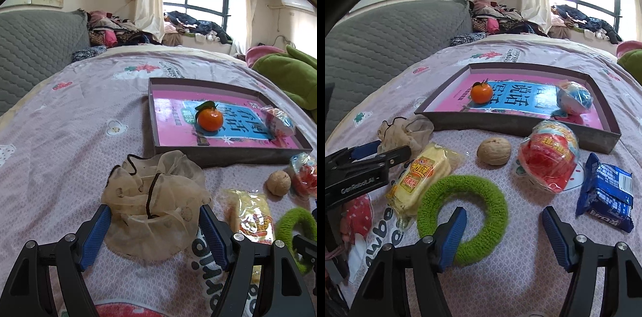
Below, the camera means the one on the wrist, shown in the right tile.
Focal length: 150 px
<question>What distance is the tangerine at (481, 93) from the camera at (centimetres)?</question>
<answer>21.6 cm</answer>
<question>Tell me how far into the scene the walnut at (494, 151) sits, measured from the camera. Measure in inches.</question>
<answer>5.5 in</answer>
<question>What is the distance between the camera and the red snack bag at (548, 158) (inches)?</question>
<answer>4.3 in</answer>
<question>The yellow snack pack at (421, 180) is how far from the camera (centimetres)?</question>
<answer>12.3 cm</answer>
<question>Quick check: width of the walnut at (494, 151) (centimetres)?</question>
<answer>3.3 cm</answer>
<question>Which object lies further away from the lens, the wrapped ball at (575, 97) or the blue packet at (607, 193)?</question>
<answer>the wrapped ball</answer>
